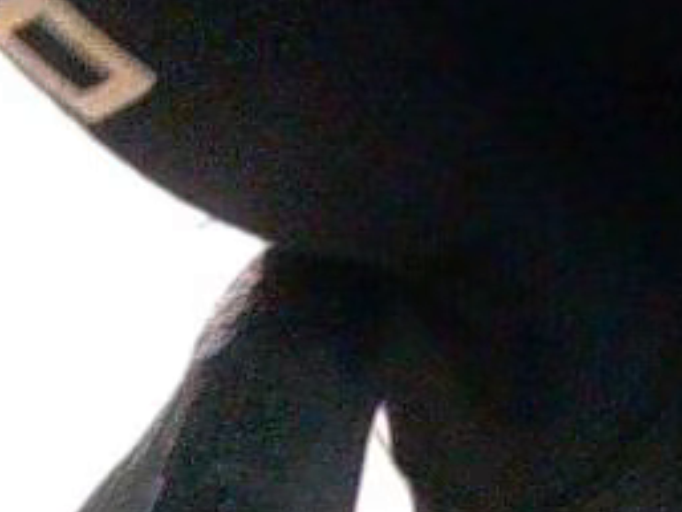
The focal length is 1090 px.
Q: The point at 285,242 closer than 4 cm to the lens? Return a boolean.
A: false
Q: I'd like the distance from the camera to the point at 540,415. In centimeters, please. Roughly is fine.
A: 11 cm
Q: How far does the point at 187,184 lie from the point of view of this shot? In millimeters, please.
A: 81 mm
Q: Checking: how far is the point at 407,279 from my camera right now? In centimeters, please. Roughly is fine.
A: 9 cm
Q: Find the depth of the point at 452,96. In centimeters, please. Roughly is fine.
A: 8 cm
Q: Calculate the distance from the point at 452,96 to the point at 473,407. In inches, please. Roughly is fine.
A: 2 in
